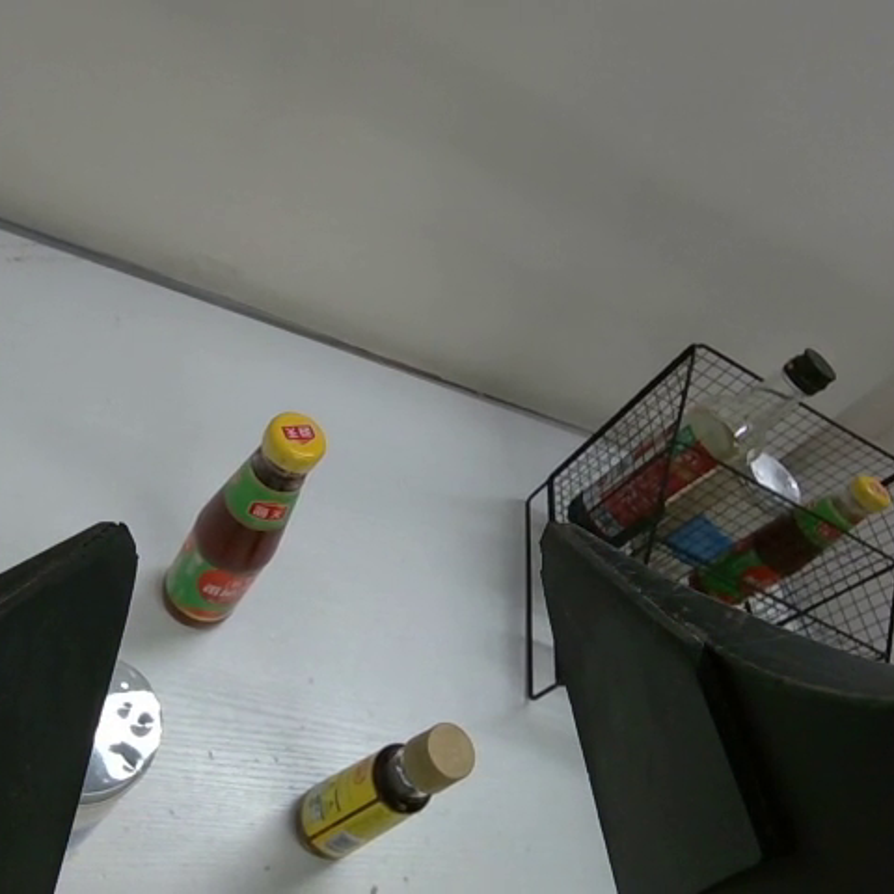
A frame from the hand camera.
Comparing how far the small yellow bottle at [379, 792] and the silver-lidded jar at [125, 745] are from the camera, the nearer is the silver-lidded jar.
